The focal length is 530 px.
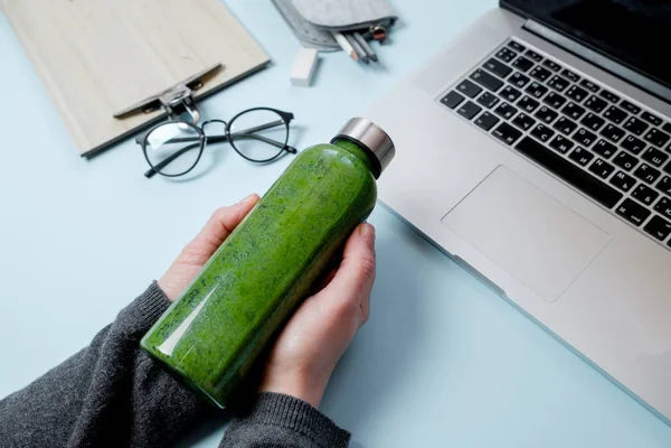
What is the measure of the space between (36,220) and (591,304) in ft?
1.91

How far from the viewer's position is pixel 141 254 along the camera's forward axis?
565 millimetres

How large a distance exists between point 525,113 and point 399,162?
5.8 inches

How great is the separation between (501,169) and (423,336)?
194 millimetres

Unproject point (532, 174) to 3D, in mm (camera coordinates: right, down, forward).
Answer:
(203, -51, 547)

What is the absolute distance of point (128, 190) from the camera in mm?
613

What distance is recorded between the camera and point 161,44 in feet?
2.26

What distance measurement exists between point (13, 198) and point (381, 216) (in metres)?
0.43

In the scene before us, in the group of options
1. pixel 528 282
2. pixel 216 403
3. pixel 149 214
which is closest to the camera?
pixel 216 403

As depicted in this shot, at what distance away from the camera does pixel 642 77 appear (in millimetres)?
577

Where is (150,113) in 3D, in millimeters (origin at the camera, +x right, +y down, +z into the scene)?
(-225, -134, 647)

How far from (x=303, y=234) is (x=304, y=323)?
2.9 inches

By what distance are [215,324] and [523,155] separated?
362mm

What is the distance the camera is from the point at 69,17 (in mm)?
723

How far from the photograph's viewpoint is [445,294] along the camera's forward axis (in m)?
0.51

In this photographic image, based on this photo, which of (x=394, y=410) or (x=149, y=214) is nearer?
(x=394, y=410)

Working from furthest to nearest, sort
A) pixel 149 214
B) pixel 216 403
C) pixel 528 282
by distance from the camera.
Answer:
pixel 149 214 → pixel 528 282 → pixel 216 403

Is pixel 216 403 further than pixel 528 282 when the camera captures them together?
No

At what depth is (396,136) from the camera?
0.58 meters

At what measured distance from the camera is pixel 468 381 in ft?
1.53

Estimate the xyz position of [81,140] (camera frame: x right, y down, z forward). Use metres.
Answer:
(-0.30, -0.10, 0.63)

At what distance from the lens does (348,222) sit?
0.43 metres

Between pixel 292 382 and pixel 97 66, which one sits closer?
pixel 292 382
